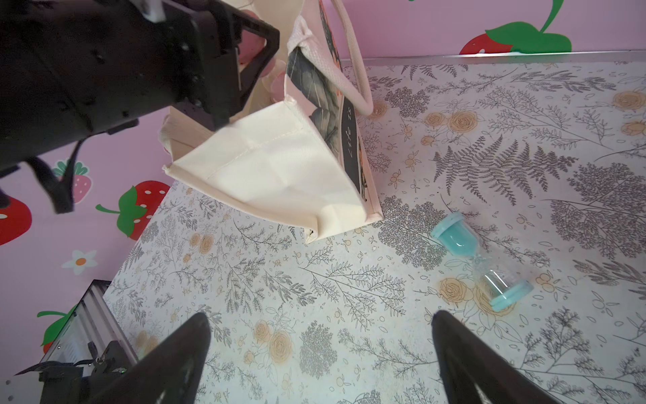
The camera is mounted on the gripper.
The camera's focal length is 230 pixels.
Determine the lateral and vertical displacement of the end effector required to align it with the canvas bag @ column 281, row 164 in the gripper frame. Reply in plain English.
You'd go 3.6 cm to the left and 2.1 cm up.
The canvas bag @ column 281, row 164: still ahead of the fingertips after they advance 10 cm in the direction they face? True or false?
True.
